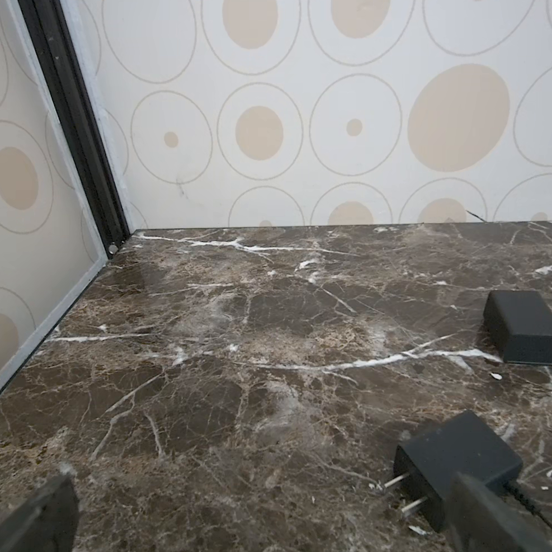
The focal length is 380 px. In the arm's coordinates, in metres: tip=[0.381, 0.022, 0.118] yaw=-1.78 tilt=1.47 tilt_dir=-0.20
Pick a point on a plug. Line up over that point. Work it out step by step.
Plug: at (462, 446)
Where the gripper would land: below the picture
Gap right in the picture ≈ 0.099 m
Gap up in the picture ≈ 0.068 m
Picture right, in the arm's axes = (cos(yaw), sin(yaw)) = (cos(-1.78), sin(-1.78)) = (-0.208, -0.978)
Picture up, in the arm's axes = (-sin(yaw), cos(yaw)) = (0.978, -0.208)
Move = gap right × picture right + gap up × picture up = 0.099 × (-0.208, -0.978) + 0.068 × (0.978, -0.208) = (0.046, -0.111) m
Goal = tip + move = (0.381, 0.022) + (0.046, -0.111) = (0.427, -0.089) m
Length of the move = √(0.046² + (-0.111)²) = 0.120 m
Lined up before moving (within 0.02 m)? 0.120 ≥ 0.02, so no
